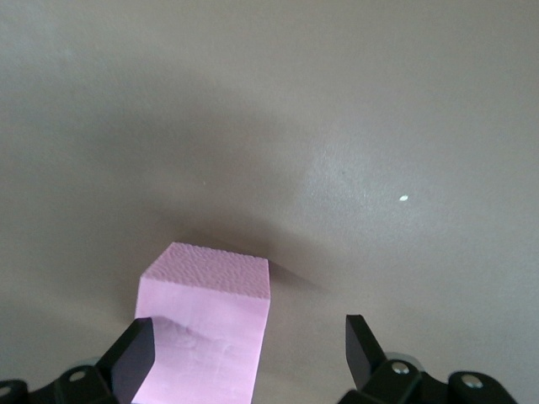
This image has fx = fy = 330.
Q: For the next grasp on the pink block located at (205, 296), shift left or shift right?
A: left
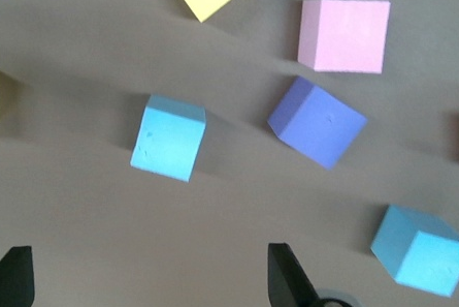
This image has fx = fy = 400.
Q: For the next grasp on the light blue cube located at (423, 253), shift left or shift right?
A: right
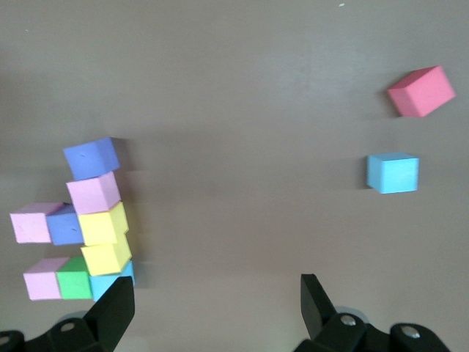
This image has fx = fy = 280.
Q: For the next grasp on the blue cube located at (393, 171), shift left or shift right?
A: right
